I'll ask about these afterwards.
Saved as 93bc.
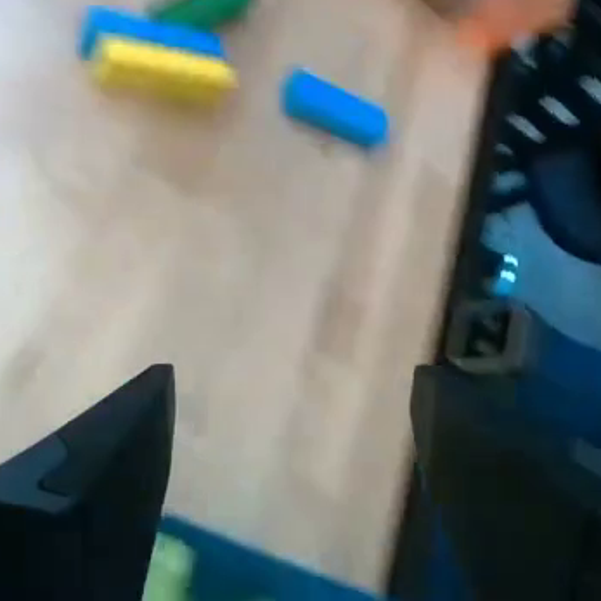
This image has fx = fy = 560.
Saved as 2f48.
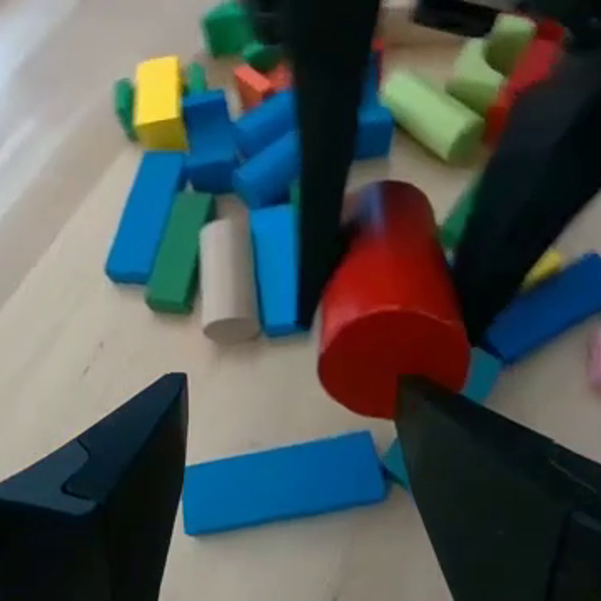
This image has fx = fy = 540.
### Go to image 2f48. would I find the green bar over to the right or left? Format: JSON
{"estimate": "left"}

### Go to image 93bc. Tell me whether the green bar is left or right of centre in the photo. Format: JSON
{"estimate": "left"}

